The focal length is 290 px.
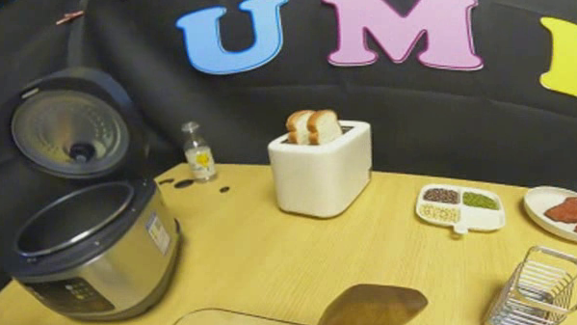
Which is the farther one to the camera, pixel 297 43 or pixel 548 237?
pixel 297 43

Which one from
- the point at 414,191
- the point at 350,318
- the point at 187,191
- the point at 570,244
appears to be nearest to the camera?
the point at 350,318

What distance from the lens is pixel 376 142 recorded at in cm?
73.2

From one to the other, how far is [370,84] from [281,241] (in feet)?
1.556

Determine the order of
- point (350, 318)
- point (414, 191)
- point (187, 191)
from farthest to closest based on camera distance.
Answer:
1. point (187, 191)
2. point (414, 191)
3. point (350, 318)

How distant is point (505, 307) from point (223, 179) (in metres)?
0.692

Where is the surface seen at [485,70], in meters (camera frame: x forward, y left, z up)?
(0.528, -0.428, 0.290)

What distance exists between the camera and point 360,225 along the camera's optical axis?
1.531 ft

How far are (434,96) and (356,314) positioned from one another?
661 millimetres

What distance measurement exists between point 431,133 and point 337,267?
0.476 meters

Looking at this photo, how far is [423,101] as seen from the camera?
0.634 metres

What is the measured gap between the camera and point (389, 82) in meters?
0.649

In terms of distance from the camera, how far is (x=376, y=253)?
388 millimetres

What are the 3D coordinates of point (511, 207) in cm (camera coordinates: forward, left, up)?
(45.5, -44.4, -7.0)

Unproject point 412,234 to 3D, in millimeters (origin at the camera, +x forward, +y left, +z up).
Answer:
(419, -196, -123)

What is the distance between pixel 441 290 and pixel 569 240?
33.4 cm

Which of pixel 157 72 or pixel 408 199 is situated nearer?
pixel 408 199

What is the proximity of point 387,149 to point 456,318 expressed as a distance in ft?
1.773

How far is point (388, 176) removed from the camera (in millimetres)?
645

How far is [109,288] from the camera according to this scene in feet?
0.920

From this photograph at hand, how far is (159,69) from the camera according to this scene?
831 mm

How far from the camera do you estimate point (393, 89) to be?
65.4cm
